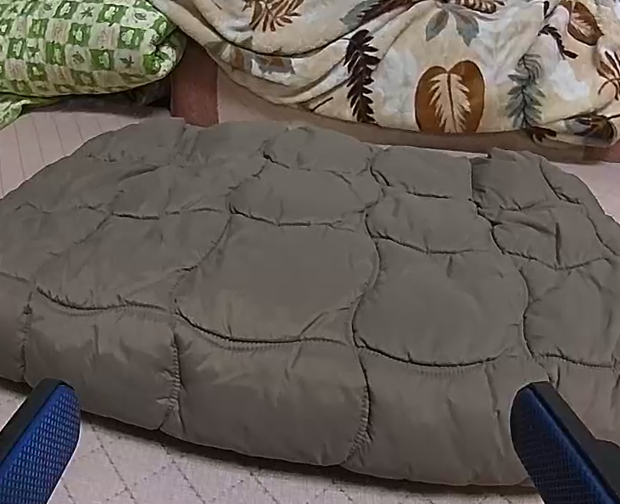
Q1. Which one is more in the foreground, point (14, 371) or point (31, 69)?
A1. Point (14, 371)

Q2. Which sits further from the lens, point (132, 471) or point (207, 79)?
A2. Point (207, 79)

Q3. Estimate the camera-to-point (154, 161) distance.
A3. About 44.5cm

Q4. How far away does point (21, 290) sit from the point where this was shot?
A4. About 28.3cm

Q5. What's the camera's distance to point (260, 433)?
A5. About 25.4cm

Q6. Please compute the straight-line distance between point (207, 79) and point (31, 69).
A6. About 31.3cm

